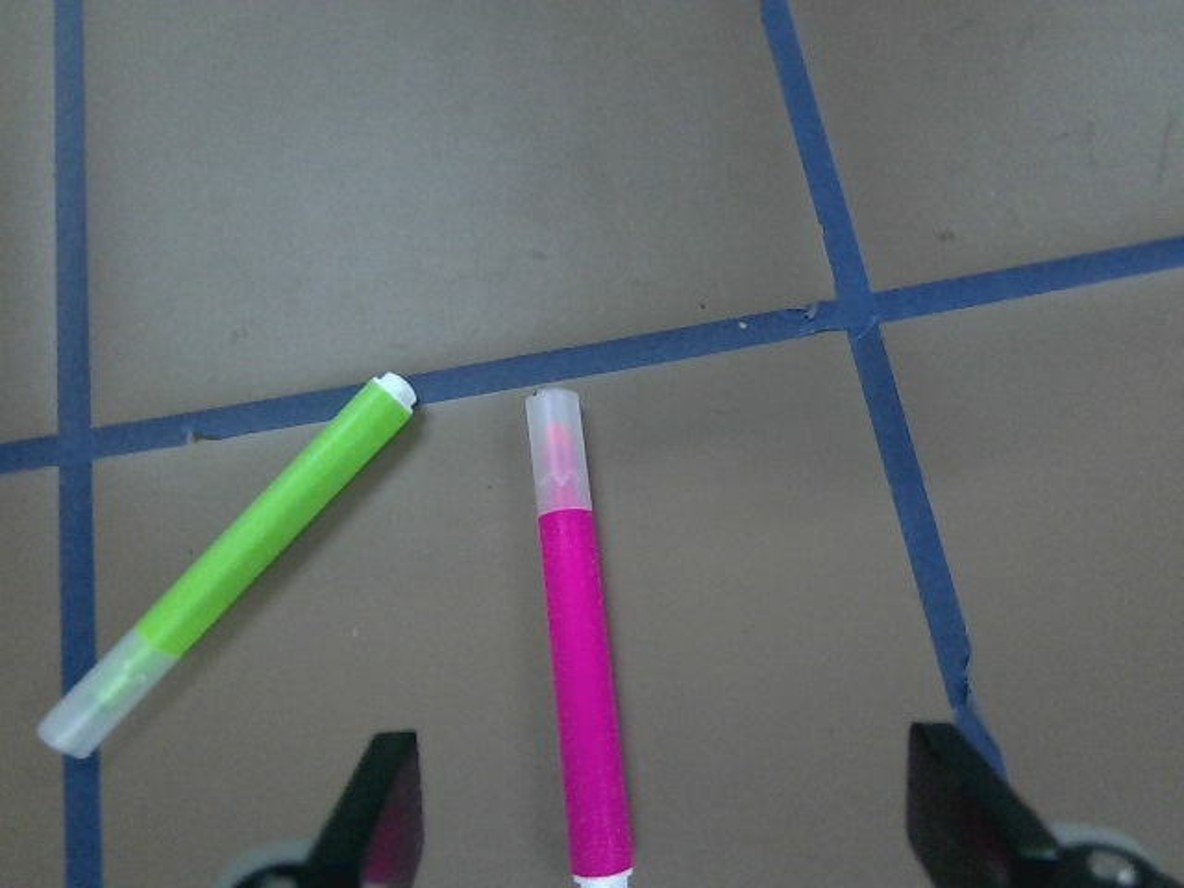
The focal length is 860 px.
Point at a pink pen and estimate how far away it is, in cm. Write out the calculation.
Position in the image: (598, 831)
Edge pixels: (552, 641), (608, 636)
Size in pixels = √((608 - 552)² + (641 - 636)²) = 56 px
Physical size ≈ 1.5 cm
Distance from the camera = focal length · physical size / size in pixels = 860 · 1.5 / 56 = 23.0 cm
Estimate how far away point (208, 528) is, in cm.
25.3
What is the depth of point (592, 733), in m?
0.223
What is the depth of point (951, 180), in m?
0.271
